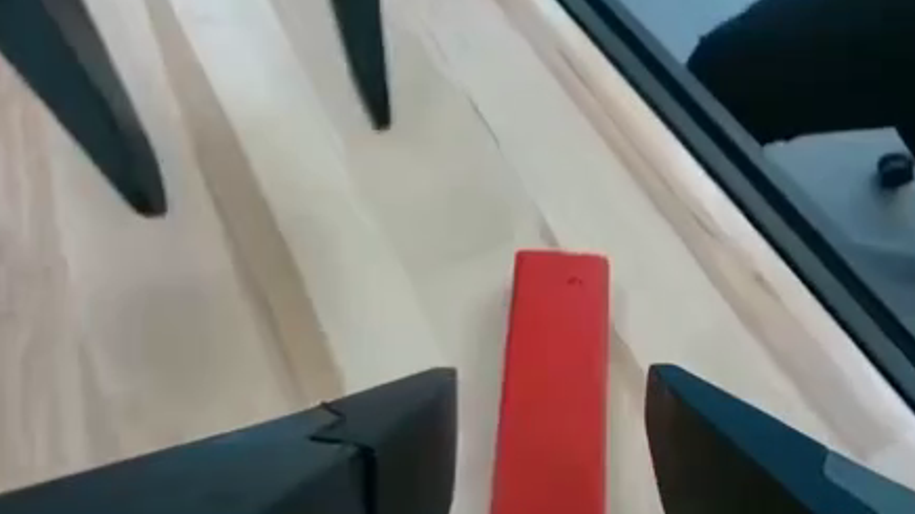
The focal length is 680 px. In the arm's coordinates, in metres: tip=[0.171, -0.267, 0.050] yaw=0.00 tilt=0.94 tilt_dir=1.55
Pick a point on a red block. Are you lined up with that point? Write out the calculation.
Red block: at (548, 496)
Where the gripper would land if it went straight down: (529, 484)
Error right in the picture ≈ 0.004 m
Error up in the picture ≈ -0.002 m
Picture right, in the arm's axes = (cos(yaw), sin(yaw)) = (cos(0.00), sin(0.00)) = (1.000, 0.000)
Picture up, in the arm's axes = (-sin(yaw), cos(yaw)) = (0.000, 1.000)
Move = error right · picture right + error up · picture up = 0.004 · (1.000, 0.000) + (-0.002) · (0.000, 1.000) = (0.004, -0.002) m
Target = tip + move = (0.171, -0.267) + (0.004, -0.002) = (0.175, -0.269) m
Length of the move = √(0.004² + (-0.002)²) = 0.004 m
Lined up (within 0.02 m)? 0.004 < 0.02, so yes
